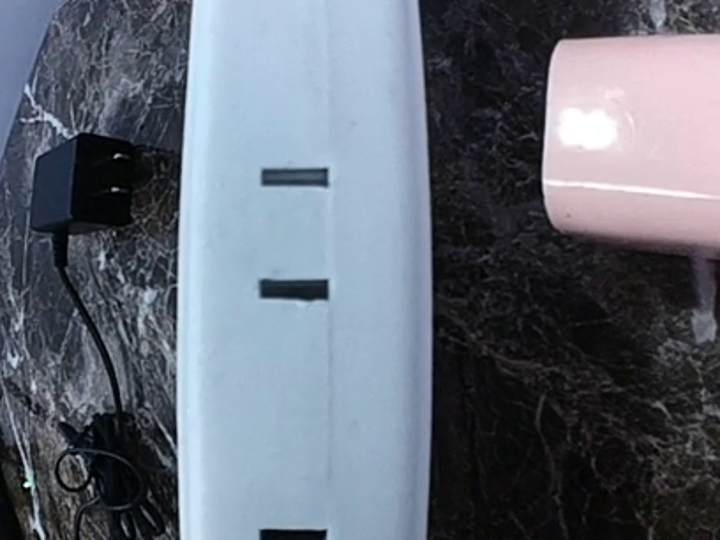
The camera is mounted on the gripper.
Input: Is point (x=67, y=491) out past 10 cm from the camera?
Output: yes
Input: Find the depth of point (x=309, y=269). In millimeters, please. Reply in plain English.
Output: Looking through the camera, point (x=309, y=269) is about 69 mm away.
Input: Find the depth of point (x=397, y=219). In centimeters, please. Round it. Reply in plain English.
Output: The distance between the lens and point (x=397, y=219) is 7 cm.
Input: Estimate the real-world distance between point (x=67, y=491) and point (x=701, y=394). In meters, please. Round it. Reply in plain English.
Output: The vector from point (x=67, y=491) to point (x=701, y=394) has a length of 0.26 m.
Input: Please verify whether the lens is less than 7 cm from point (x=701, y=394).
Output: no
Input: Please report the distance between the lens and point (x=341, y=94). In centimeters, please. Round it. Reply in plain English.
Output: Point (x=341, y=94) has a depth from the camera of 7 cm.
